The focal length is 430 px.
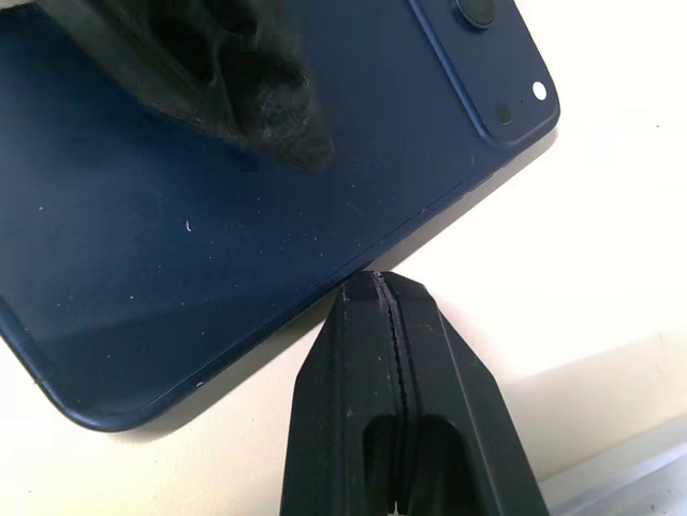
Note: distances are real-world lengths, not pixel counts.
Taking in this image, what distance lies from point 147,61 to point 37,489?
3.15 inches

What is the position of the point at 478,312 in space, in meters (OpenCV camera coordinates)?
(0.040, 0.016, 0.121)

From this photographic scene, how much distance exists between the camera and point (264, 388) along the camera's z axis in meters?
0.096

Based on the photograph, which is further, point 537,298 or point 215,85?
point 537,298

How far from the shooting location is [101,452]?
8.4cm

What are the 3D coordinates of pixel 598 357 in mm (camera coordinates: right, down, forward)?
(79, 30, 128)

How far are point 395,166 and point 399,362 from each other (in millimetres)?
53

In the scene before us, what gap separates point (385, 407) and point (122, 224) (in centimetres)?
5.9

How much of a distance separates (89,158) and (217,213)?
0.99 inches

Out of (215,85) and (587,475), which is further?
(587,475)

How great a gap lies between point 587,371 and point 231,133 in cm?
12.0

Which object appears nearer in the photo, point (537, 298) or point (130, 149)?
point (130, 149)

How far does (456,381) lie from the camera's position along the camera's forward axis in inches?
2.45

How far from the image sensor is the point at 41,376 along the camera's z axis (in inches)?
2.78

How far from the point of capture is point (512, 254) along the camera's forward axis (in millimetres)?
132

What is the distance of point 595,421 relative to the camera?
0.119 meters

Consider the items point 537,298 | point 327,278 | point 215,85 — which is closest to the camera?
point 215,85

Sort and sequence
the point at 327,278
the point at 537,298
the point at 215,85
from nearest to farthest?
the point at 215,85 < the point at 327,278 < the point at 537,298

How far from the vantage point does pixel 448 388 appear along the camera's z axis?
6.1cm

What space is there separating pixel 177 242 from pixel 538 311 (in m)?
0.104

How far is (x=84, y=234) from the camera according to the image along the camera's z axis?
78 mm

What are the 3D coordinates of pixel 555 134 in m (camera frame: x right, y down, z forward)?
(0.081, -0.046, 0.157)

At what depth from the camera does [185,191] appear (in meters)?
0.084
